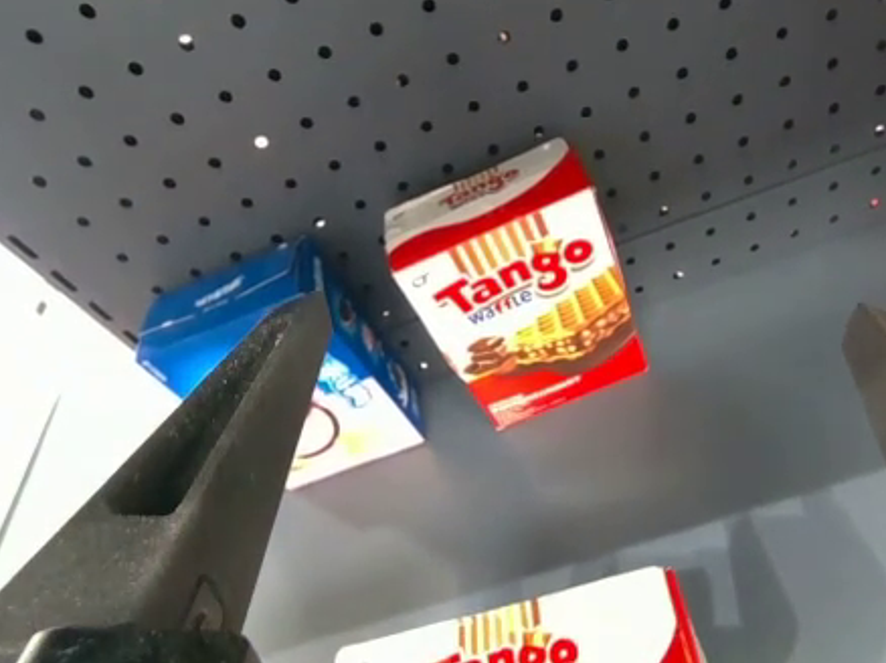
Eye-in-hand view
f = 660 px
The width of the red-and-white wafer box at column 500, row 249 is 4.1 inches.
